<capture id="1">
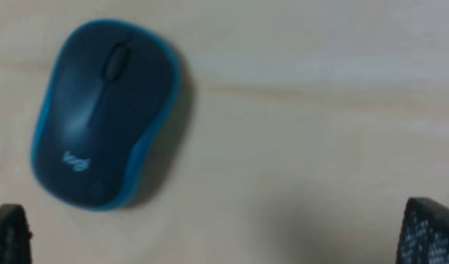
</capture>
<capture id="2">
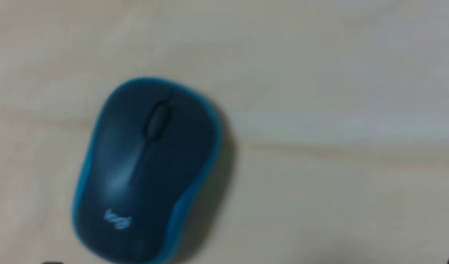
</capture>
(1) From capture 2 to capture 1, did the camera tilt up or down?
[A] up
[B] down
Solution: B
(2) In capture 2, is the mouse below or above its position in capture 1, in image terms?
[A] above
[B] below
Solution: B
